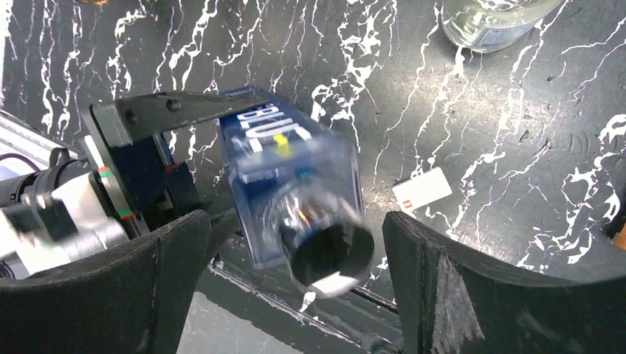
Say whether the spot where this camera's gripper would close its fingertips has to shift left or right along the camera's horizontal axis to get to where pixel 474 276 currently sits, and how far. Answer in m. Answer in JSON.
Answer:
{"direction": "right", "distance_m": 0.044}

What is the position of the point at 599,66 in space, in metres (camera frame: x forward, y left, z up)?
(0.290, -0.262, 0.105)

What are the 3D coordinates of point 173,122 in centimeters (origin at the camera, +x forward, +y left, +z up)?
(19.3, 8.5, 3.5)

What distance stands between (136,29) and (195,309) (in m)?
0.42

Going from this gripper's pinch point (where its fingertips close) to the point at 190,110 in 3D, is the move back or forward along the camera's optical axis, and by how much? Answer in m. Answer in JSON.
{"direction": "forward", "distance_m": 0.055}

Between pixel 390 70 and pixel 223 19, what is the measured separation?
8.77 inches

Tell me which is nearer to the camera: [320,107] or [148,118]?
[148,118]

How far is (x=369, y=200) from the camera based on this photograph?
14.92 inches

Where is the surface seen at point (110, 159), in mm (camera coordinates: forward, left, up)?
(165, 106, 11)

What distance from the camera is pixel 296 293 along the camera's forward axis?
43.1cm

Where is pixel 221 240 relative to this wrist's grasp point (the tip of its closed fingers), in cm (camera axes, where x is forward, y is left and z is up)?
(7.5, 5.7, -2.4)

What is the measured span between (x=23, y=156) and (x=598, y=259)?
0.86 meters

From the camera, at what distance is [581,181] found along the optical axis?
0.31m

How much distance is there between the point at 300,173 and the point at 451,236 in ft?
0.88

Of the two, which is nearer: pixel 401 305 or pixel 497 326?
pixel 497 326

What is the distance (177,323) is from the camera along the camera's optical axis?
0.11 metres

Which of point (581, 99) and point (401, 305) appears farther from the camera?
point (581, 99)

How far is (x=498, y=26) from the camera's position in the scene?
0.23 meters

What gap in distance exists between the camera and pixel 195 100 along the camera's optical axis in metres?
0.21

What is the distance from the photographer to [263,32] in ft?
1.28

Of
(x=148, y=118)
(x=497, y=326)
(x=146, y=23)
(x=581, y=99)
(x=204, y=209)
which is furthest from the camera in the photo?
(x=146, y=23)

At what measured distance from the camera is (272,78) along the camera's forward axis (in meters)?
0.40

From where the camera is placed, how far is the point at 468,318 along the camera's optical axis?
73 mm

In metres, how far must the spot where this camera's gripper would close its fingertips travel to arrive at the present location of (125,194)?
0.10

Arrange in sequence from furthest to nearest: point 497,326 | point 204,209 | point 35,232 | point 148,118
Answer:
point 204,209 → point 148,118 → point 35,232 → point 497,326

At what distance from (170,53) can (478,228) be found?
0.45 meters

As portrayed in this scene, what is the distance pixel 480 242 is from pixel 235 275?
32.3 centimetres
